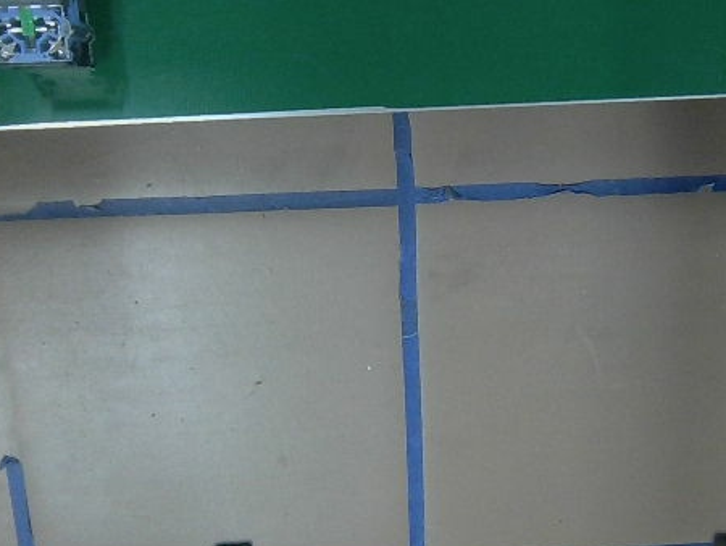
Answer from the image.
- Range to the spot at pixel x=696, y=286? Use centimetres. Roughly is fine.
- It's roughly 44 cm from the lens.
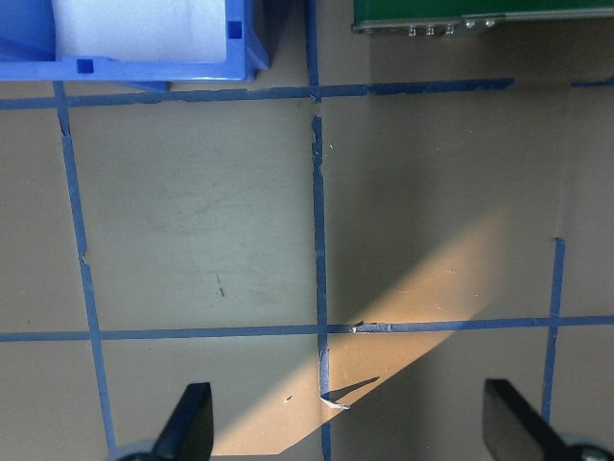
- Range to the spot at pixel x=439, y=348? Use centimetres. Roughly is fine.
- It's roughly 47 cm from the lens.
